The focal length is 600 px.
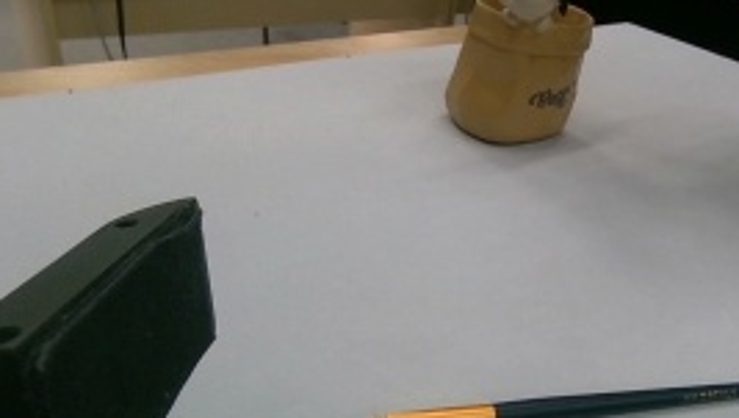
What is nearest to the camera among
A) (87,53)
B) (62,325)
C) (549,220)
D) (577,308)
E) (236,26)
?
(62,325)

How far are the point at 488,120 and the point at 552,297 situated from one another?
146 millimetres

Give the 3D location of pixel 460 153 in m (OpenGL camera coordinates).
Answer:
(0.056, 0.033, -0.361)

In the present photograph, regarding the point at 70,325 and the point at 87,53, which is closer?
the point at 70,325

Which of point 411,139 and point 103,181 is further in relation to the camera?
point 411,139

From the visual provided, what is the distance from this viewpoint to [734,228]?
309 millimetres

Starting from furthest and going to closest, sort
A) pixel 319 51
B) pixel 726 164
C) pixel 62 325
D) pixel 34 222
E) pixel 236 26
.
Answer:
1. pixel 236 26
2. pixel 319 51
3. pixel 726 164
4. pixel 34 222
5. pixel 62 325

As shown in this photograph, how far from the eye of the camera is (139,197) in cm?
29.4

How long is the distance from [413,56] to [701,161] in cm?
24.4

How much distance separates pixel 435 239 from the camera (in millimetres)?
282

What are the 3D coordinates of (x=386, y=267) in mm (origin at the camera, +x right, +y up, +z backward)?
(8, -25, -262)

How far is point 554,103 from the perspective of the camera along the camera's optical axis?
36.4cm

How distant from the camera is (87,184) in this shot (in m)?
0.301

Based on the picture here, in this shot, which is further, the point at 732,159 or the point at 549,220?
the point at 732,159

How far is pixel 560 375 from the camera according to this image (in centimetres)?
21.4

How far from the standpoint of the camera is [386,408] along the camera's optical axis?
0.198 m

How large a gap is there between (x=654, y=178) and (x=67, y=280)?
0.352 metres

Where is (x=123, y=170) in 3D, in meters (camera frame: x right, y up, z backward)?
(-0.120, 0.019, -0.313)

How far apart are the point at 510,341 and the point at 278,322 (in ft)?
0.290

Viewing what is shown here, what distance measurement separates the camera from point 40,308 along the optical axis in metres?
0.066

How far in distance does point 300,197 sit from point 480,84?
0.136 m

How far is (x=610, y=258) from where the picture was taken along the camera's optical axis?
278mm

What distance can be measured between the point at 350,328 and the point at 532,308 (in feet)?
0.250
